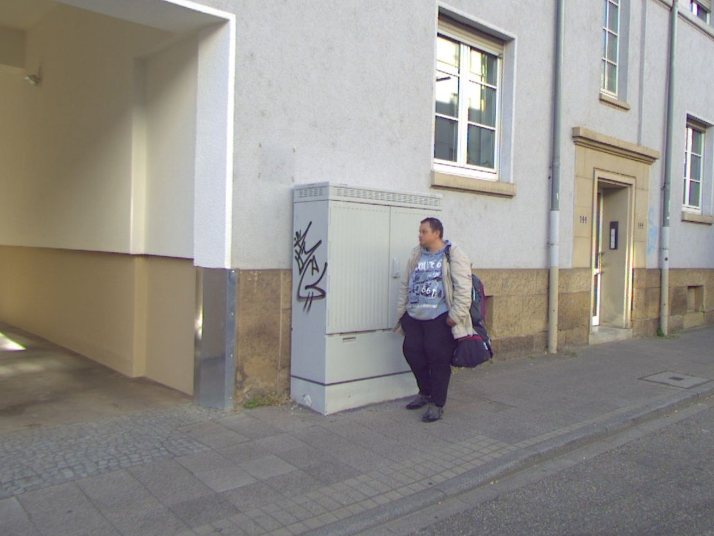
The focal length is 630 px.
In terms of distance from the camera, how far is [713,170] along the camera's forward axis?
1215 cm

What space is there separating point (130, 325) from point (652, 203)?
27.2 feet

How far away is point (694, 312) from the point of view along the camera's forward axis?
1177 centimetres

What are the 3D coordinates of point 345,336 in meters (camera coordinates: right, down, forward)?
(-0.09, 0.55, 5.25)

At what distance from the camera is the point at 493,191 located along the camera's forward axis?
7395 millimetres

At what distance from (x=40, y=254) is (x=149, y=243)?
3.51 meters

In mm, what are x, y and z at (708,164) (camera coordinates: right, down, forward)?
(6993, -1976, 12197)

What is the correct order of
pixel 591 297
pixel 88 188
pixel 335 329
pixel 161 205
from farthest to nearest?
pixel 591 297, pixel 88 188, pixel 161 205, pixel 335 329

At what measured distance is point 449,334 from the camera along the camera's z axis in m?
5.09

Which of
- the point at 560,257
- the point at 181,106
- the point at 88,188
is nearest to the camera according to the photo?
the point at 181,106

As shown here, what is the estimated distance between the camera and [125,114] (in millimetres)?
6369

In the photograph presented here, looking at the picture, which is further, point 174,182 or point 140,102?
point 140,102

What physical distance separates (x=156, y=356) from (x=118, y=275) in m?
1.02

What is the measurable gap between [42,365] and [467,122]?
222 inches

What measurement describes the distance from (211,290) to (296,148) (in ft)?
4.55

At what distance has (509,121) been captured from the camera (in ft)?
25.2

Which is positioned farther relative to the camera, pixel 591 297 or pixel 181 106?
pixel 591 297

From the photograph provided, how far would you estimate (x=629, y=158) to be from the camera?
31.5 feet

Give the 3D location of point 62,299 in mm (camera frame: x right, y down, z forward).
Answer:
(-3729, 388, 8142)

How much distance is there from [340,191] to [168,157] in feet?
6.04

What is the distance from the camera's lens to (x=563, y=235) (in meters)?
8.48

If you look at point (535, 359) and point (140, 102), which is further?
point (535, 359)

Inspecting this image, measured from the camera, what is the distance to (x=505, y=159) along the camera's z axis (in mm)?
7724
